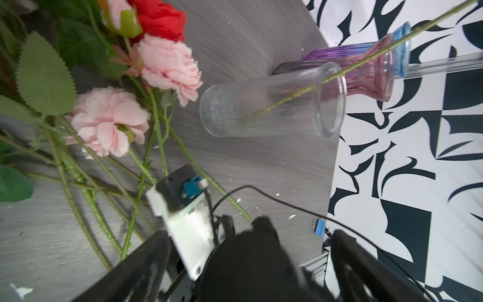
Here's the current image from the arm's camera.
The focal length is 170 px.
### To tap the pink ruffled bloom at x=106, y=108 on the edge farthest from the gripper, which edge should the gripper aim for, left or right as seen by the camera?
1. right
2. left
2.

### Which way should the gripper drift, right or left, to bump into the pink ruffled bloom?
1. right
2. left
2.

